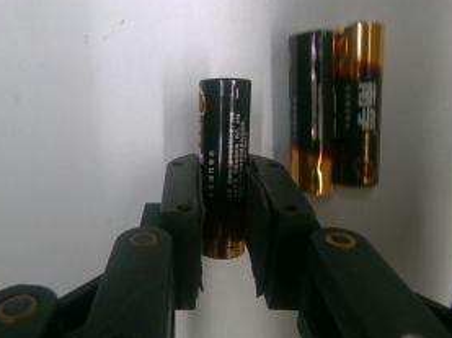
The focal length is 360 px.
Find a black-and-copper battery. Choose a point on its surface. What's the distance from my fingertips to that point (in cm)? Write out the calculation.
Where the fingertips would meet: pixel (221, 196), depth ≈ 11.2 cm
Black-and-copper battery: pixel (224, 92), depth ≈ 8.8 cm
Forward = object depth − fingertip depth = 8.8 − 11.2 = -2.4 cm
Right of the fingertips ≈ -0.1 cm
Down from the fingertips ≈ -2.7 cm
Distance = √(forward² + right² + down²) = √((-2.4)² + (-0.1)² + (-2.7)²) = 3.6 cm
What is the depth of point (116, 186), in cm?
12.3
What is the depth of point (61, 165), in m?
0.122
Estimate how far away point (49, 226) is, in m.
0.126
